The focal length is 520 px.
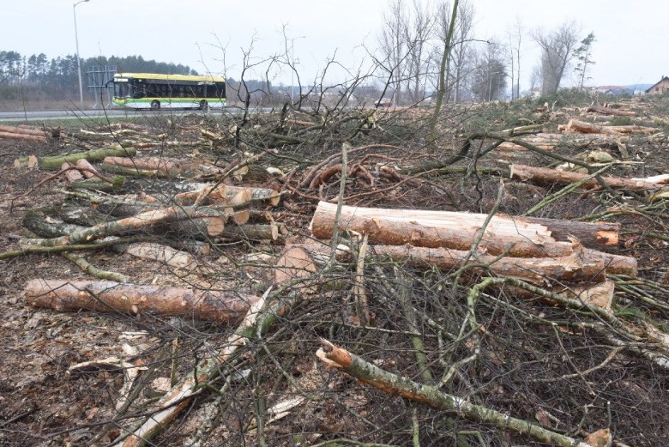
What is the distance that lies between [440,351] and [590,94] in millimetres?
28159

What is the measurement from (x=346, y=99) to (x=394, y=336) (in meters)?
5.62

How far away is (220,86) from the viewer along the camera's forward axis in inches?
415

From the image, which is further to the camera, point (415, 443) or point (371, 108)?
point (371, 108)

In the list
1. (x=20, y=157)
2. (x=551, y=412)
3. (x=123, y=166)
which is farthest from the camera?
(x=20, y=157)

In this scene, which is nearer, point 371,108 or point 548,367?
point 548,367

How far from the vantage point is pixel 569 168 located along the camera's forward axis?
24.5 ft

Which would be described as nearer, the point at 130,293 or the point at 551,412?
the point at 551,412

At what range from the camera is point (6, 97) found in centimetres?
2964

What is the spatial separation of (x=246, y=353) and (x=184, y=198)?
3.03 meters

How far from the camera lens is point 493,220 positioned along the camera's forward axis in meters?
4.22

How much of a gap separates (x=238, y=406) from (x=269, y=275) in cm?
157

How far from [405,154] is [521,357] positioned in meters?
4.17

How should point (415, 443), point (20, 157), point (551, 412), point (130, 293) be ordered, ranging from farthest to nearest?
point (20, 157) → point (130, 293) → point (551, 412) → point (415, 443)

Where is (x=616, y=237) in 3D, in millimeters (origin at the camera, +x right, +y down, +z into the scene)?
(2353, 114, 4270)

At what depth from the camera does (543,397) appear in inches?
114

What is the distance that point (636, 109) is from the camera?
19.9 m

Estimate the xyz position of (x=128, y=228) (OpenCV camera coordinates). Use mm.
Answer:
(-2129, 53, 5365)

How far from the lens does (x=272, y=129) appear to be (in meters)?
8.29

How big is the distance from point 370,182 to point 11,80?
2939 centimetres

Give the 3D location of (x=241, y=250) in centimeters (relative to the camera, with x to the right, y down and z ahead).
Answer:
(-98, 29, 543)

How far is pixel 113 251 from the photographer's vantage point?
5.54 metres

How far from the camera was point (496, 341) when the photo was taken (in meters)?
3.18
